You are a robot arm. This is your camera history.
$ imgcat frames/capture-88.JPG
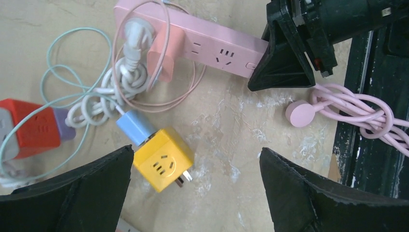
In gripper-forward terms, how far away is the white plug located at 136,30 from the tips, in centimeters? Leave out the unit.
11.6
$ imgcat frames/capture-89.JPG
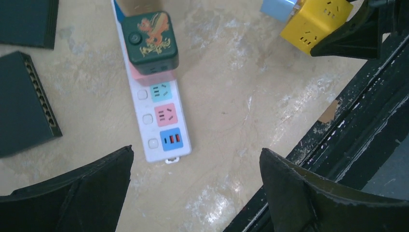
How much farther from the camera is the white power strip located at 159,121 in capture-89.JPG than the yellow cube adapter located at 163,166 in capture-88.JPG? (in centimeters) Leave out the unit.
9.4
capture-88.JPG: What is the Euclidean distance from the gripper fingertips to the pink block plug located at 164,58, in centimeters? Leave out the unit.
10.6
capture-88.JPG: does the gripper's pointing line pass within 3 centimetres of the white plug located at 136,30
no
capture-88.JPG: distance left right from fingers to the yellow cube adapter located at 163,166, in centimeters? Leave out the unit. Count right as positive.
-4.6
